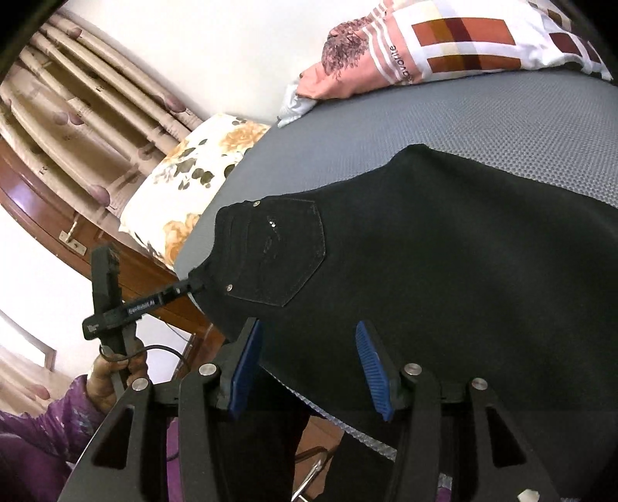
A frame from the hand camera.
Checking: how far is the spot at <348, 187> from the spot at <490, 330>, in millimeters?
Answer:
178
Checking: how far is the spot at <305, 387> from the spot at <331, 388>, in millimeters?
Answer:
23
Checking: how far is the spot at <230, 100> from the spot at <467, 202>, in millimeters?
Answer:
1027
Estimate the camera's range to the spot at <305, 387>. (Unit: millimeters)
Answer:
167
